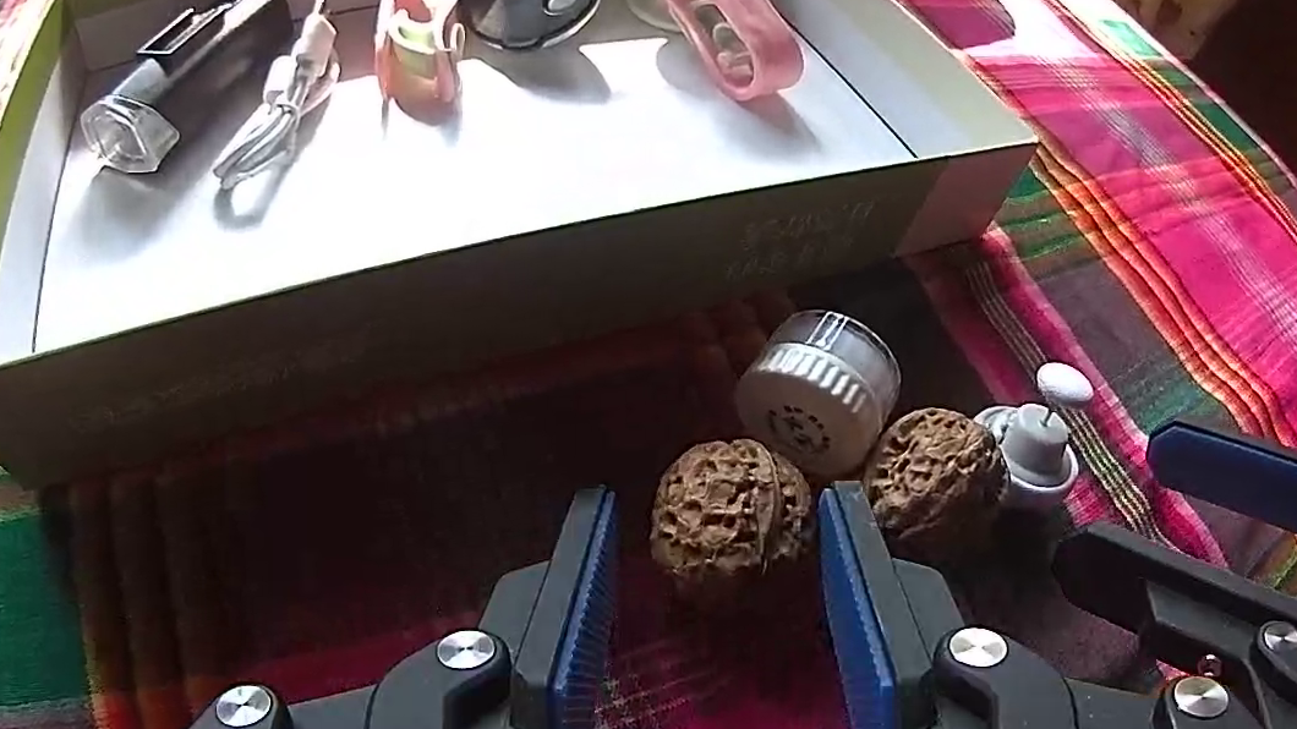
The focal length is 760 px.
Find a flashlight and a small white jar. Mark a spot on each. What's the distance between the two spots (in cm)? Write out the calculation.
Flashlight: pixel (184, 71), depth ≈ 14.9 cm
Small white jar: pixel (817, 392), depth ≈ 12.8 cm
Offset in the image plane ≈ 16.9 cm
Depth offset = 14.9 − 12.8 = 2.1 cm
Straight-line distance = √(offset in the image plane² + depth offset²) = √(16.9² + 2.1²) = 17.0 cm
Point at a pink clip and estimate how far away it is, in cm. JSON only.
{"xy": [728, 22], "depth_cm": 20.3}
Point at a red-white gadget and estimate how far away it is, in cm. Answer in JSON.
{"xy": [416, 47], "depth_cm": 17.9}
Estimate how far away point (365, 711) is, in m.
0.071
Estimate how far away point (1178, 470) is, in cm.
15.4
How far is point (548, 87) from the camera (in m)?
0.202
